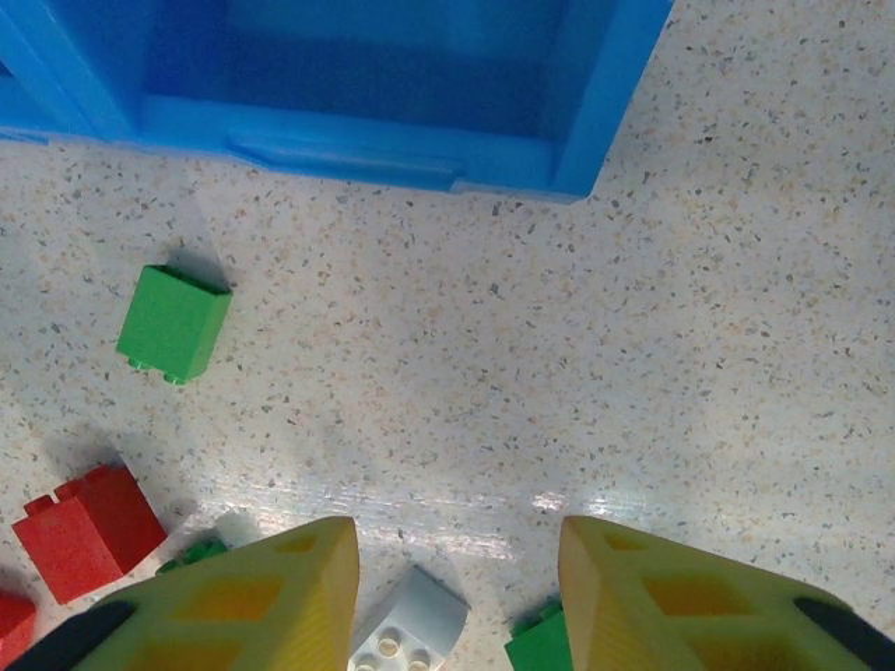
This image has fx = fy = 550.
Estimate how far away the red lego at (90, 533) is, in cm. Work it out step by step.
True size ≈ 4.3 cm
Edges: (63, 485), (116, 578)
Size in pixels = √((116 − 63)² + (578 − 485)²) = 107 px
Depth = focal length × true size ÷ size in pixels = 550 × 4.3 ÷ 107 = 22.1 cm
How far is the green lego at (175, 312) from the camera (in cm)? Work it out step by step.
True size ≈ 3.9 cm
Edges: (156, 368), (189, 277)
Size in pixels = √((189 − 156)² + (368 − 277)²) = 97 px
Depth = focal length × true size ÷ size in pixels = 550 × 3.9 ÷ 97 = 22.1 cm
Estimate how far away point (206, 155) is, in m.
0.175
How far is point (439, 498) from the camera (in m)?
0.240
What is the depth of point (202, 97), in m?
0.198
